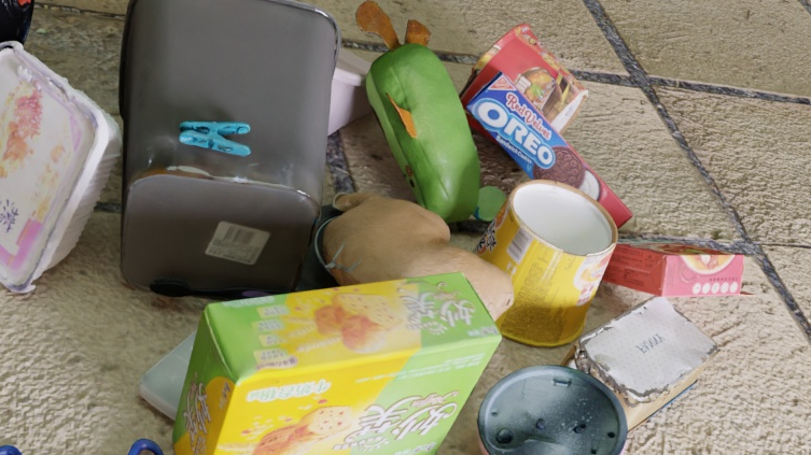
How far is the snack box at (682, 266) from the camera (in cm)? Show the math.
Edge pixels: (605, 270), (743, 269)
Physical size ≈ 13.9 cm
Size in pixels = √((743 - 605)² + (270 - 269)²) = 138 px
Focal length ≈ 990 px
Depth = focal length · physical size / size in pixels = 990 · 13.9 / 138 = 99.7 cm
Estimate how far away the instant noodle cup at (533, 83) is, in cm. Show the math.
Edge pixels: (485, 51), (560, 132)
Physical size ≈ 12.7 cm
Size in pixels = √((560 - 485)² + (132 - 51)²) = 110 px
Depth = focal length · physical size / size in pixels = 990 · 12.7 / 110 = 114.3 cm
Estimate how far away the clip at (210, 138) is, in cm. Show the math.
Edge pixels: (179, 127), (249, 131)
Physical size ≈ 5.4 cm
Size in pixels = √((249 - 179)² + (131 - 127)²) = 70 px
Depth = focal length · physical size / size in pixels = 990 · 5.4 / 70 = 76.4 cm
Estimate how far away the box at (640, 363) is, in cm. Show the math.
Edge pixels: (628, 429), (715, 343)
Physical size ≈ 11.3 cm
Size in pixels = √((715 - 628)² + (429 - 343)²) = 122 px
Depth = focal length · physical size / size in pixels = 990 · 11.3 / 122 = 91.7 cm
